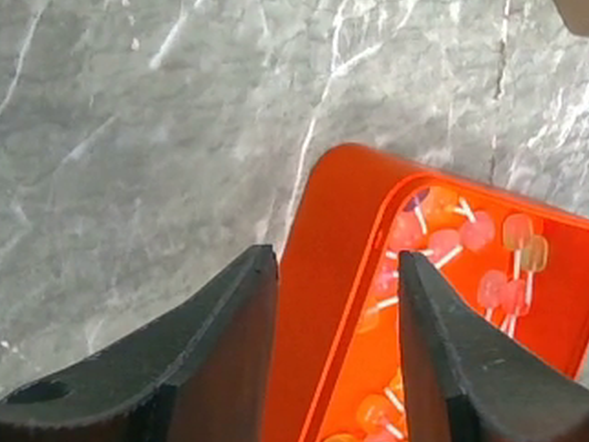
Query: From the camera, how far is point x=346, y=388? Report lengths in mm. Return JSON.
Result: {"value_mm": 379}
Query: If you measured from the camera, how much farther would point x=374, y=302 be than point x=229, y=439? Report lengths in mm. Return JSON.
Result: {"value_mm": 264}
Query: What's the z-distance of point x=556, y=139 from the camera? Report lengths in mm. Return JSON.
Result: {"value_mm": 416}
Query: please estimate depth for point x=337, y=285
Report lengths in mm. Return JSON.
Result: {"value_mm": 298}
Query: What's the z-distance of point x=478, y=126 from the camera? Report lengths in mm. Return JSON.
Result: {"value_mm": 376}
